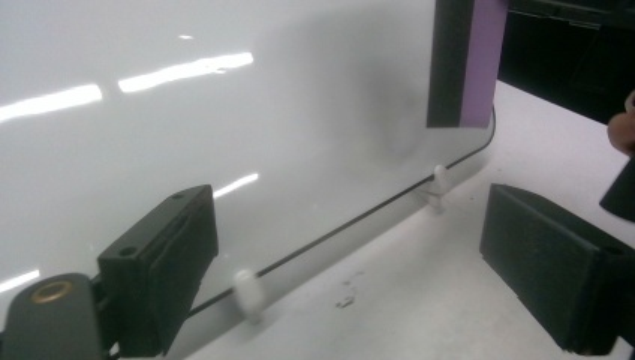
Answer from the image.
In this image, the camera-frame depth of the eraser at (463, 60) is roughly 5.6 inches.
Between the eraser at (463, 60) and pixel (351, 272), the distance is 5.5 inches.
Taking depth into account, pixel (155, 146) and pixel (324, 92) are 4.0 inches apart.
